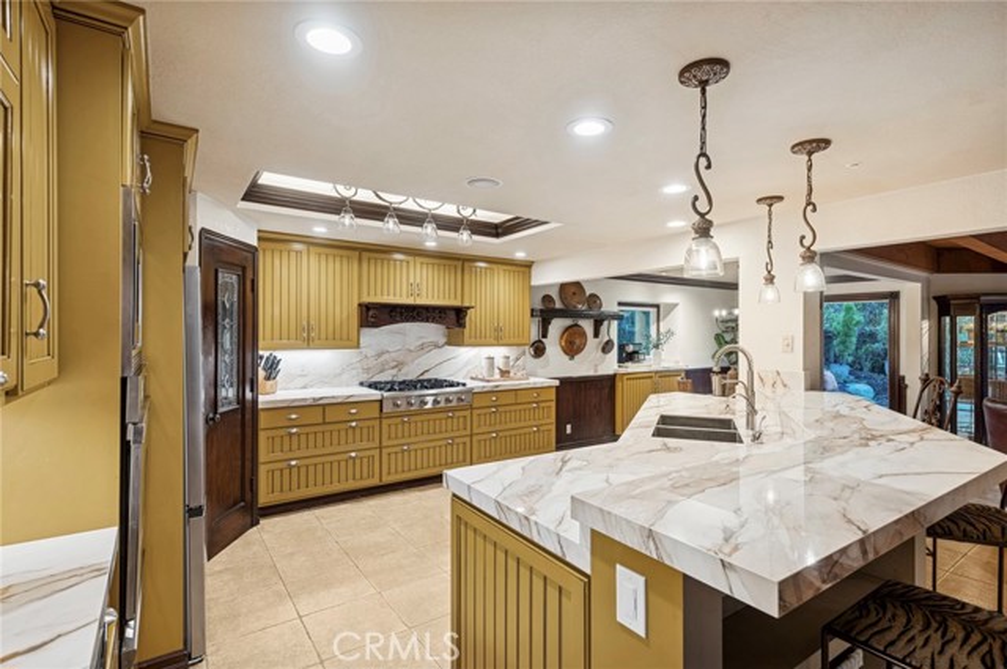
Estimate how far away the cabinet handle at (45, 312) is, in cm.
99.0
